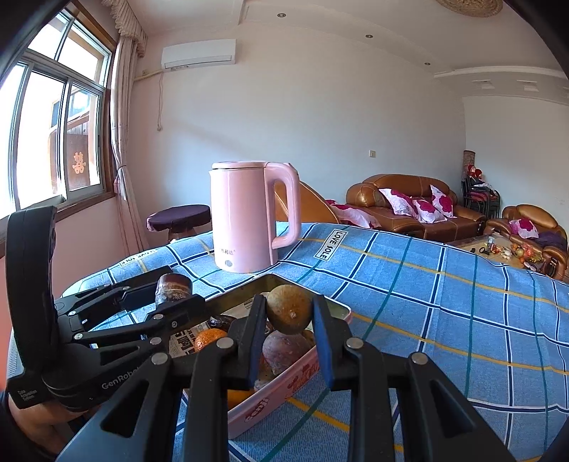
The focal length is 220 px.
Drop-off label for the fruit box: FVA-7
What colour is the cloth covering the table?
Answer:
Mostly blue
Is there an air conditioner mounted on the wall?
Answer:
Yes, there is.
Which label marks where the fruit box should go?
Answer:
FVA-7
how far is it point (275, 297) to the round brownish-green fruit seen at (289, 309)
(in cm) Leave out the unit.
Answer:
1
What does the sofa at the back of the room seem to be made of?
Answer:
It seems to be covered in brown leather.
